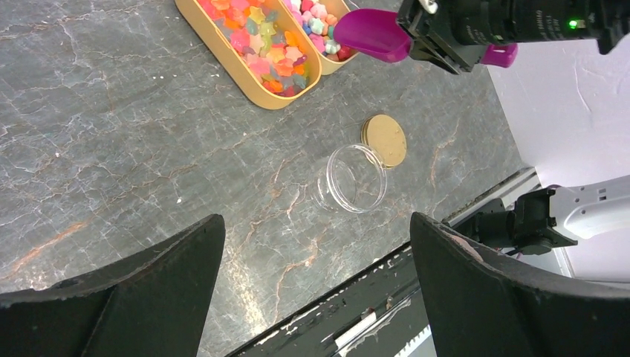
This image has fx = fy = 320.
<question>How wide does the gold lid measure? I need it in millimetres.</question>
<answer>About 84 millimetres</answer>
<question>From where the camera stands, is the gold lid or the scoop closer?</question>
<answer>The scoop</answer>
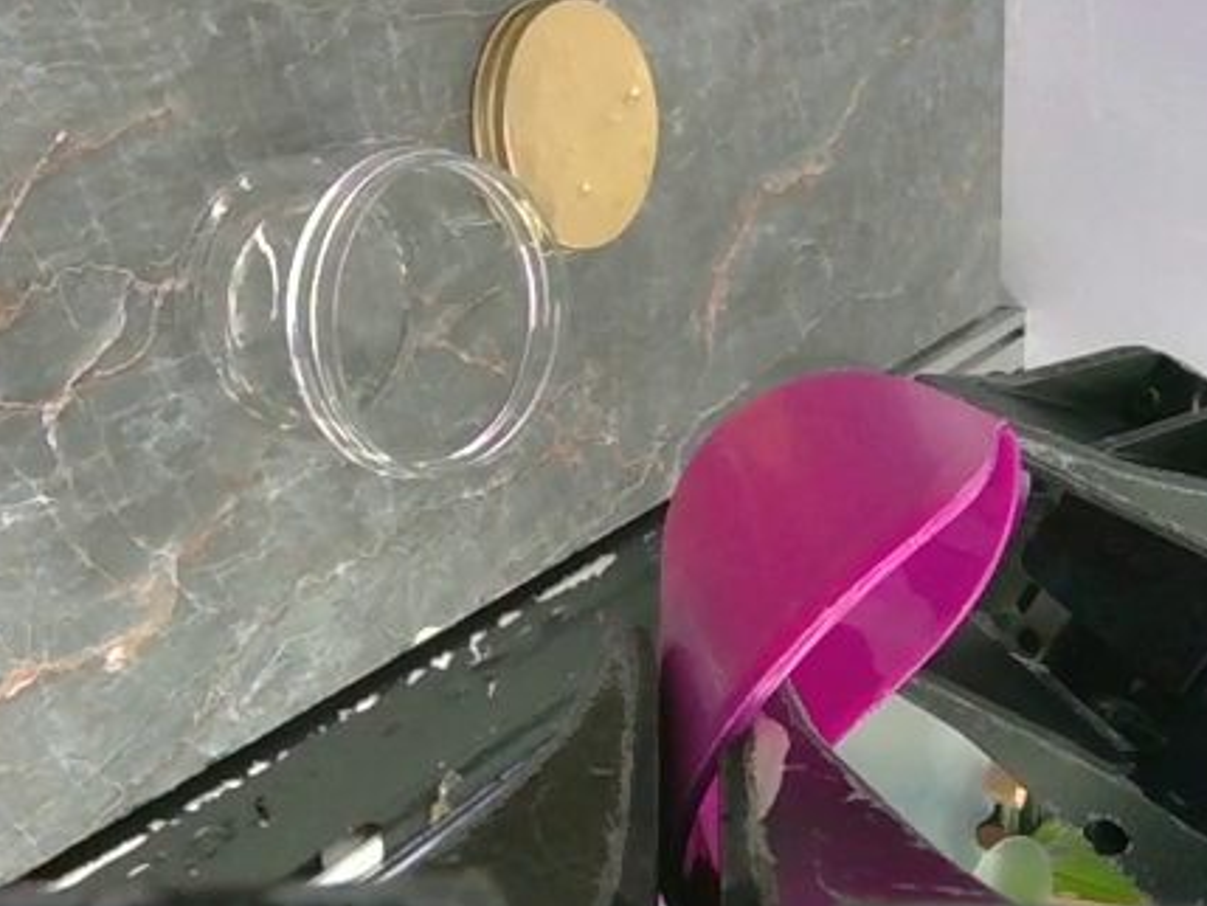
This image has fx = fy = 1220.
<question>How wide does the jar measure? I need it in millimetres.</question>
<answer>About 93 millimetres</answer>
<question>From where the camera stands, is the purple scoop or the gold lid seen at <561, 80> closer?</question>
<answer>The purple scoop</answer>
